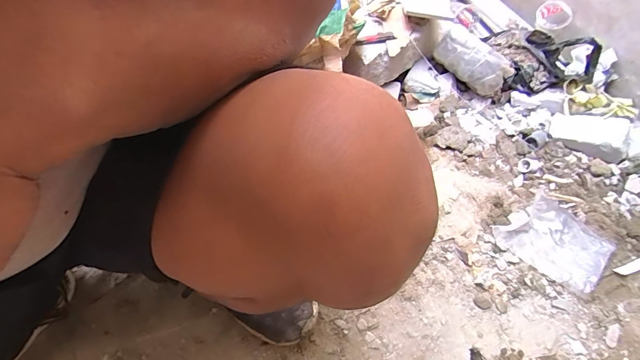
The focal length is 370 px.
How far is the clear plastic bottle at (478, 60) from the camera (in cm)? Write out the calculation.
Edges: (440, 39), (502, 86)
True size ≈ 16.6 cm
Apparent size = √((502 - 440)² + (86 - 39)²) = 78 px
Depth = focal length × true size / apparent size = 370 × 16.6 / 78 = 78.7 cm
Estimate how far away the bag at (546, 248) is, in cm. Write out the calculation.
Edges: (492, 226), (593, 289)
True size ≈ 19.8 cm
Apparent size = √((593 - 492)² + (289 - 226)²) = 119 px
Depth = focal length × true size / apparent size = 370 × 19.8 / 119 = 61.6 cm
